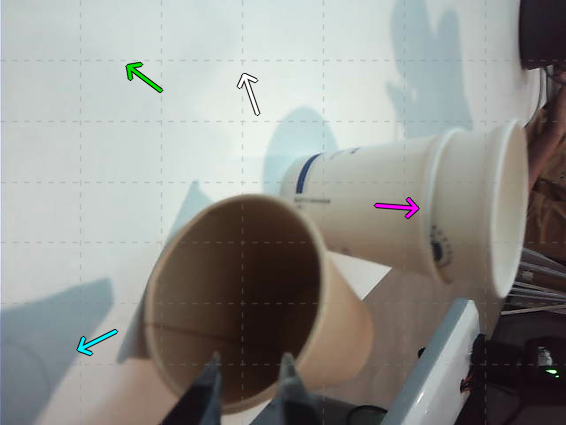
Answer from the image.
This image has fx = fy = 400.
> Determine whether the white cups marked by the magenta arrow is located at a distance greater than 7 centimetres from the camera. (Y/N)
Y
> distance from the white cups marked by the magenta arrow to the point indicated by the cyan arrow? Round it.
Best guess: 14 centimetres.
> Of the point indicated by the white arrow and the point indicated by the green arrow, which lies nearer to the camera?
The point indicated by the green arrow, I think.
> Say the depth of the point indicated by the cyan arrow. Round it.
Estimated at 14 centimetres.
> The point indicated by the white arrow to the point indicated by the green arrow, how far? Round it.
Best guess: 6 centimetres.
